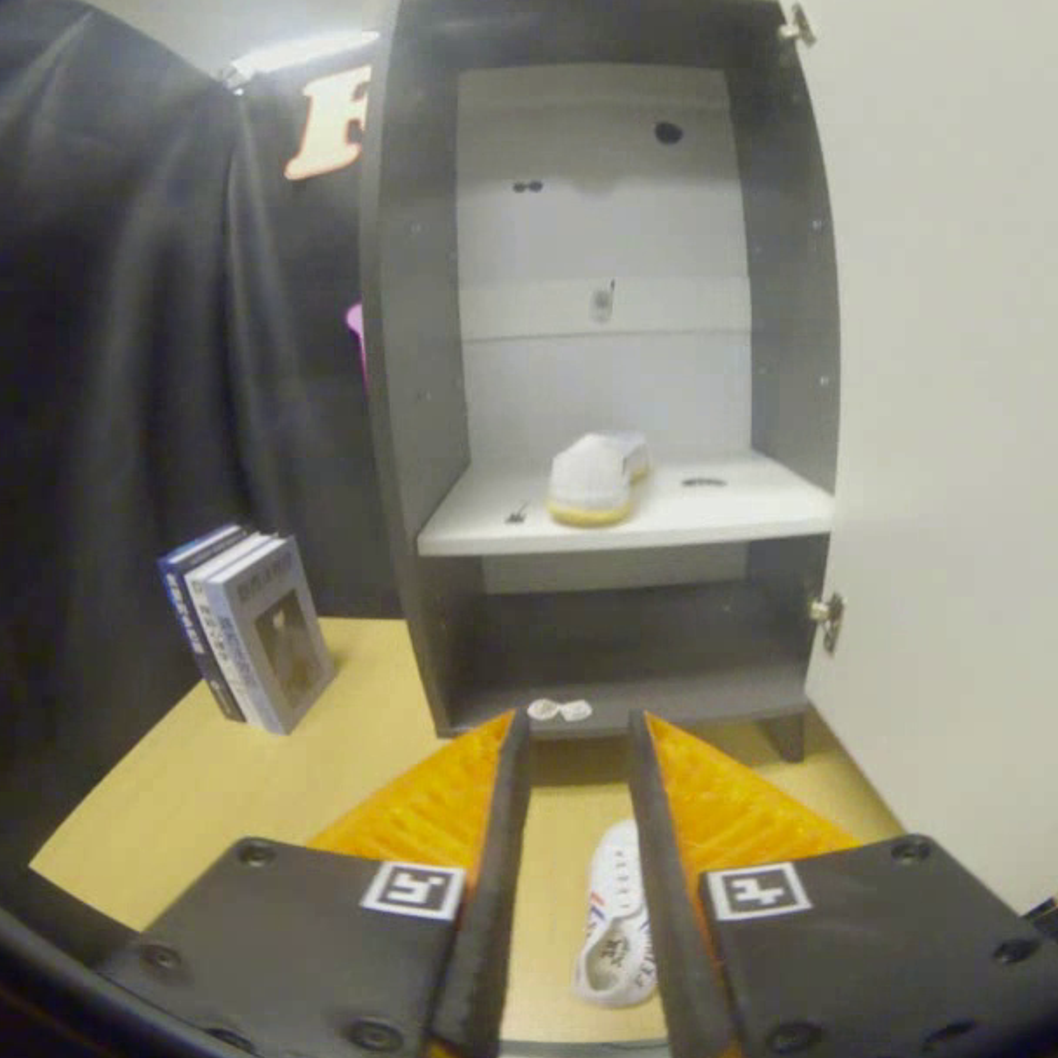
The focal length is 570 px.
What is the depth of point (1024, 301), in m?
0.205
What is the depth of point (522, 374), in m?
0.666
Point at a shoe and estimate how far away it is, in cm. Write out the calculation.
Position in the image: (604, 465)
Endpoints: (550, 479), (641, 479)
Size in the image = 641 - 550 = 91 px
Actual size ≈ 6.9 cm
Depth = focal length × actual size / size in the image = 570 × 6.9 / 91 = 43.2 cm
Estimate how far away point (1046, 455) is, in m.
0.209
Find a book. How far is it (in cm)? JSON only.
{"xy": [272, 648], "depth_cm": 59.2}
